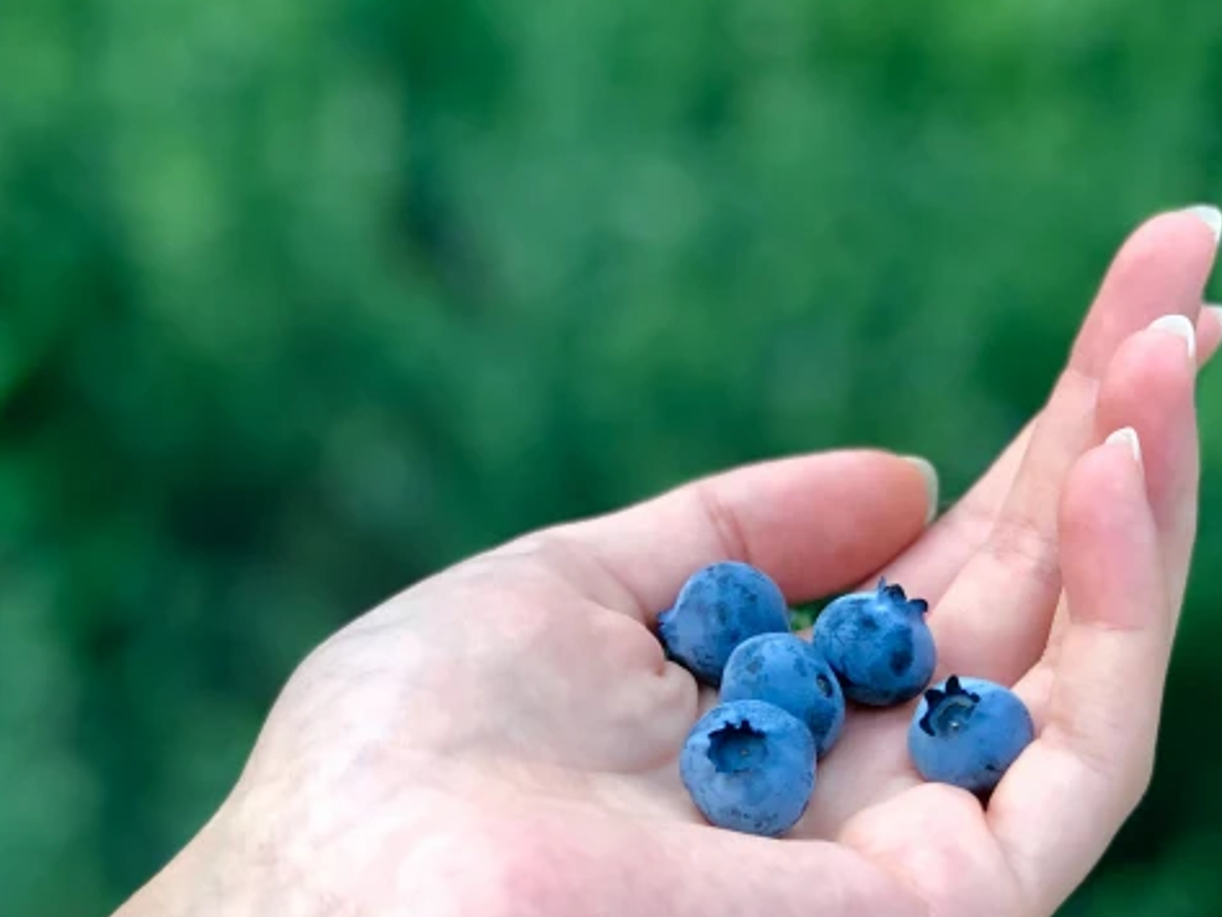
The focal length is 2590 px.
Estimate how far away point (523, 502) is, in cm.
40.7
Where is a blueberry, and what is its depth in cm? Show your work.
Pixel: (750, 768)
Opposite edges: (698, 721), (802, 812)
Size in the image = sqrt((802 - 698)^2 + (812 - 721)^2) = 138 px
Real size: about 1.6 cm
Depth = focal length * real size / size in the image = 2590 * 1.6 / 138 = 30.0 cm
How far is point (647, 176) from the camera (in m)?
0.409
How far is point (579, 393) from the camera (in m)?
0.402
